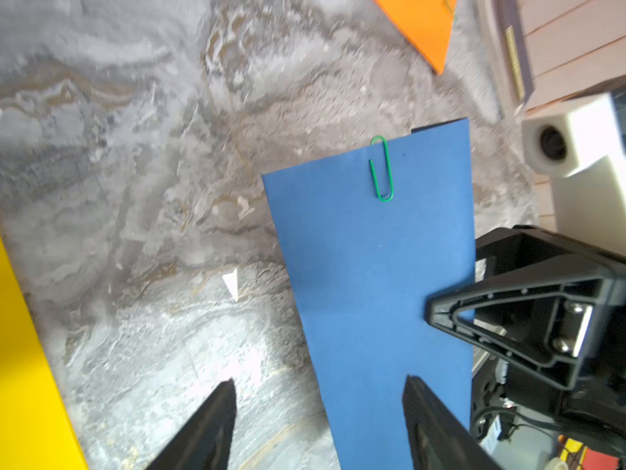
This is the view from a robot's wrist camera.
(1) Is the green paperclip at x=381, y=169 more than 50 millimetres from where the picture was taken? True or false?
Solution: True
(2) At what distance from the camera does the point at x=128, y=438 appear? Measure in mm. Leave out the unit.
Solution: 143
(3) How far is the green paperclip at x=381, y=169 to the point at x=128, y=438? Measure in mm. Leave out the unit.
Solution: 189
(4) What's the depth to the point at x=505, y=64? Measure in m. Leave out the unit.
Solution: 0.358
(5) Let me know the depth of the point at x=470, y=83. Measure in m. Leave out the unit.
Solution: 0.336
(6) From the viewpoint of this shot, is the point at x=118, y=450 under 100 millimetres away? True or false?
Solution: False
